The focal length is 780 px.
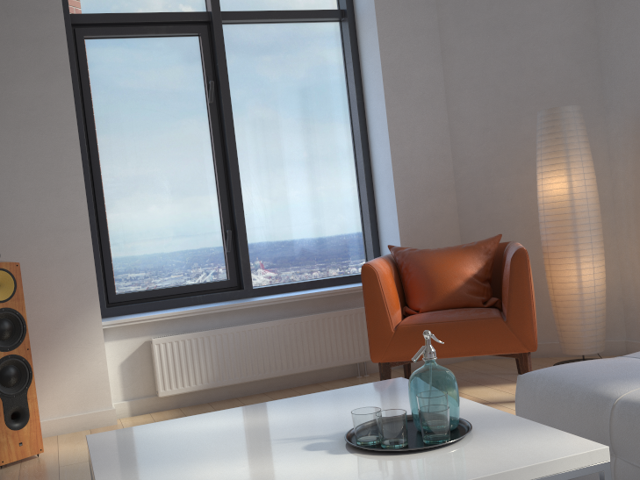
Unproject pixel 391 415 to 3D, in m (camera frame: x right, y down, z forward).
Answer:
(0.18, 0.44, 1.96)

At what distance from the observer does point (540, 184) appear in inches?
181

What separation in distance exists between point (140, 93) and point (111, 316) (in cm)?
145

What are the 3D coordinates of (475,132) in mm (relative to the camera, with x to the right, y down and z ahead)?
(1036, -713, 5218)

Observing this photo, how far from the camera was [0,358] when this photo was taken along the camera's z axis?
12.5 feet

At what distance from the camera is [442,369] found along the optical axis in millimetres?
2002

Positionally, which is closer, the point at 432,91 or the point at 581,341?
the point at 581,341

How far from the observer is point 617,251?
4.88 meters

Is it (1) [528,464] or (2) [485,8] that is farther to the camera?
(2) [485,8]

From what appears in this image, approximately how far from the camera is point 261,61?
535 centimetres

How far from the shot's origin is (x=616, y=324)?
4.90m

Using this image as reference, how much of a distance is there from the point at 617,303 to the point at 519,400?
8.03 feet

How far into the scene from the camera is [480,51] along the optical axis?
17.0 ft

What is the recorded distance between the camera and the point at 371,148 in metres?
5.42

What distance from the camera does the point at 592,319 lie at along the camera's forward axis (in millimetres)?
4507

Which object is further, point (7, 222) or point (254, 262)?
point (254, 262)

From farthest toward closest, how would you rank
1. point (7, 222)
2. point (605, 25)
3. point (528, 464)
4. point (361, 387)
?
1. point (605, 25)
2. point (7, 222)
3. point (361, 387)
4. point (528, 464)

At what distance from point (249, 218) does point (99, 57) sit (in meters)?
1.41

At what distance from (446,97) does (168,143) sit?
6.17 feet

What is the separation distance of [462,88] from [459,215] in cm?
85

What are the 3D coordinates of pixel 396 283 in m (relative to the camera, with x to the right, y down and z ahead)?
(0.44, 0.26, 4.52)

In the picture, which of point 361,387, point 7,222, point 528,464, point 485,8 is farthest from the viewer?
point 485,8

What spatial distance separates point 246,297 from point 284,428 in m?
2.96
